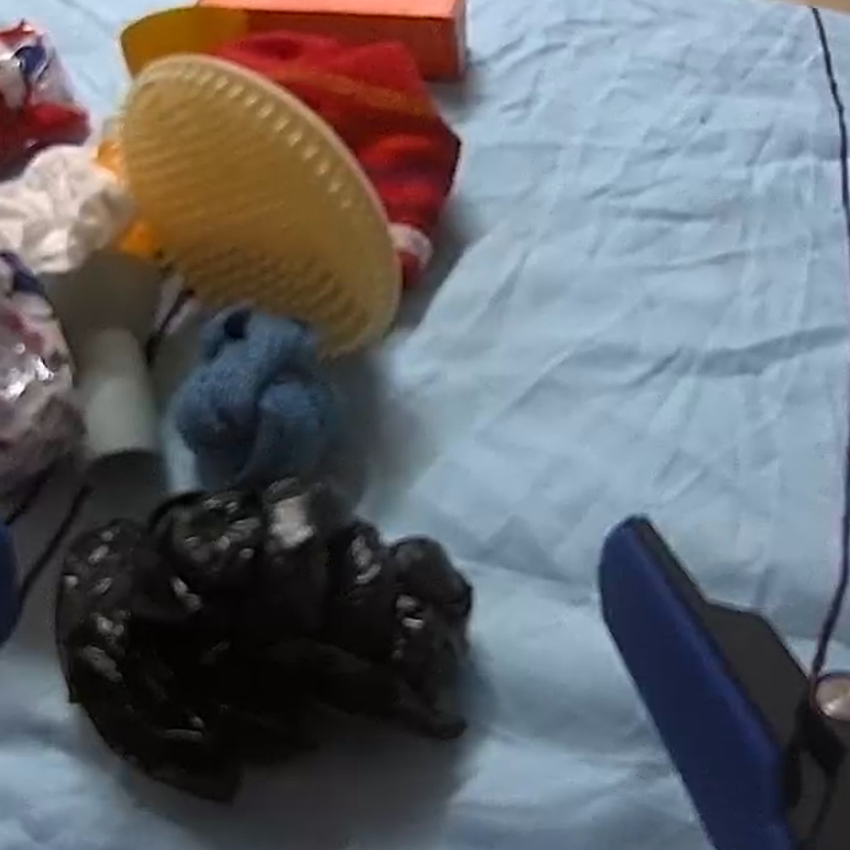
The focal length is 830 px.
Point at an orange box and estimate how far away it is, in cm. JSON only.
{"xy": [347, 10], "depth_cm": 25.2}
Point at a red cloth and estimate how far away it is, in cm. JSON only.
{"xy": [400, 130], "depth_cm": 21.2}
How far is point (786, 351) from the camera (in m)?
0.17
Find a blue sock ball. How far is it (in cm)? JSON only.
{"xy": [259, 406], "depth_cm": 15.4}
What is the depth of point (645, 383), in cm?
17.5
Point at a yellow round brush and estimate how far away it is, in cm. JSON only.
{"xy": [253, 204], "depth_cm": 17.2}
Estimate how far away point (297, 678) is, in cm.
11.8
